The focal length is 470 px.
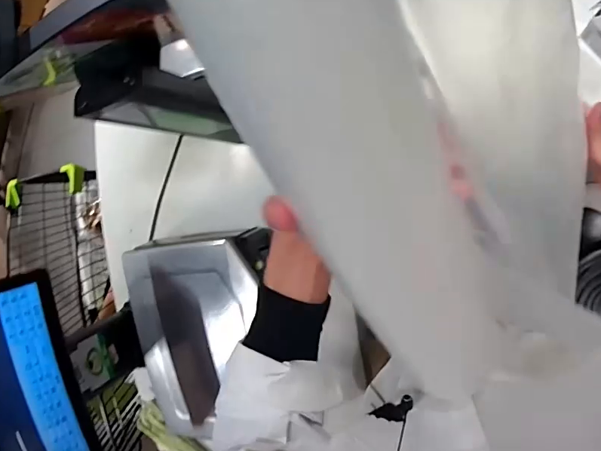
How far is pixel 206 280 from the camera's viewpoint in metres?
0.753

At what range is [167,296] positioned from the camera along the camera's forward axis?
0.778m

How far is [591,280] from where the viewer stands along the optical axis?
0.840 m

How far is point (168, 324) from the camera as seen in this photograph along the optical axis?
786 mm

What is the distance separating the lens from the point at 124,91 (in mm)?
467

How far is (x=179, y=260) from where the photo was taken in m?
0.763

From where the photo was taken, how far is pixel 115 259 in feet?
3.248

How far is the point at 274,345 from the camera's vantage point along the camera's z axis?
1.290ft
